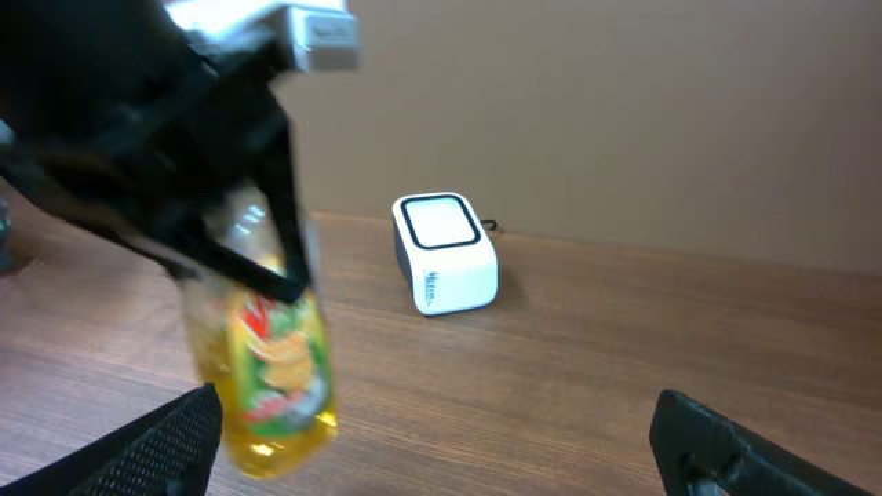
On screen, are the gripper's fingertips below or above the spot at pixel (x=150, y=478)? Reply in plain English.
In the picture, the gripper's fingertips are above the spot at pixel (x=150, y=478).
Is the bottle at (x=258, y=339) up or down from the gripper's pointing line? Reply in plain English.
The gripper should go down.
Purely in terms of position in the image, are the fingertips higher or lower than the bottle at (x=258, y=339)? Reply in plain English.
The fingertips are lower in the image.
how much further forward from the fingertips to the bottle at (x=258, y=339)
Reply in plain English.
About 0.084 metres along the axis.
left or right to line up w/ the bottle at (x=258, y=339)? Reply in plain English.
Left, that's it.
